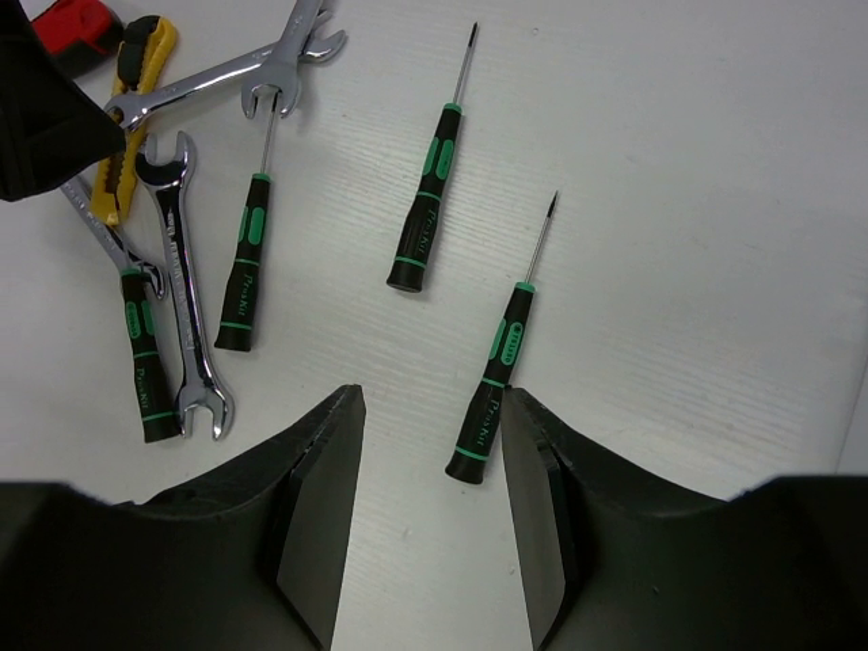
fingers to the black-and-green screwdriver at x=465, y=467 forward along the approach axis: 1.2 in
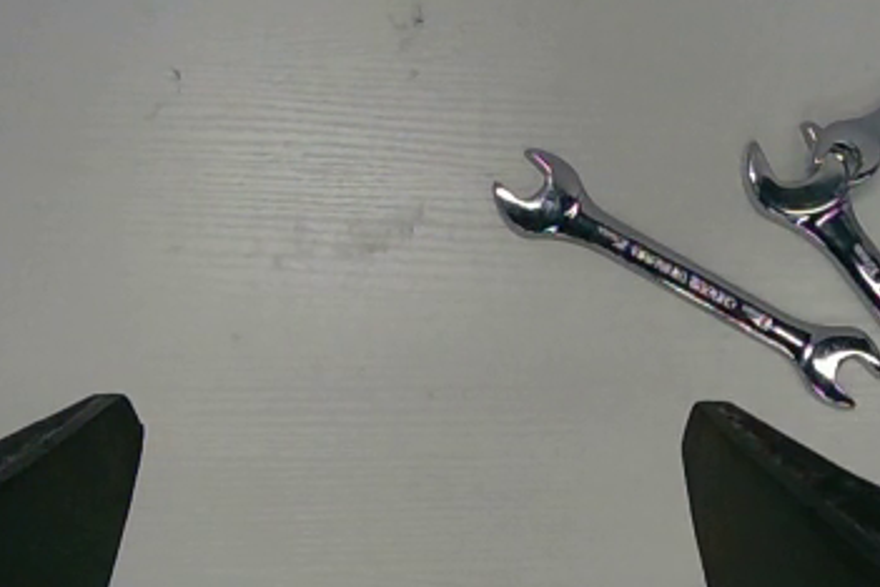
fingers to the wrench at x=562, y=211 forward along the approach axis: 7.0 in
